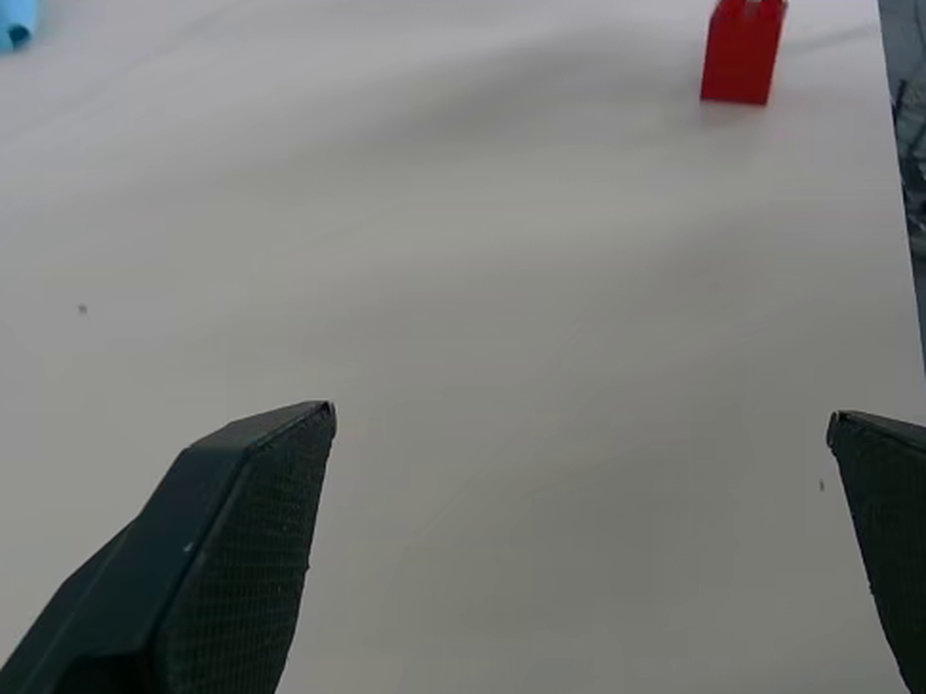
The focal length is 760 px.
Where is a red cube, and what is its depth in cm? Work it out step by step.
Position in the image: (744, 46)
Edge pixels: (707, 38), (776, 52)
Size in pixels = √((776 - 707)² + (52 - 38)²) = 70 px
True size ≈ 3.1 cm
Distance = focal length · true size / size in pixels = 760 · 3.1 / 70 = 33.7 cm
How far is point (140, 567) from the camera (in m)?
0.062
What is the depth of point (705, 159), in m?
0.311
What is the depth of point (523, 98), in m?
0.358
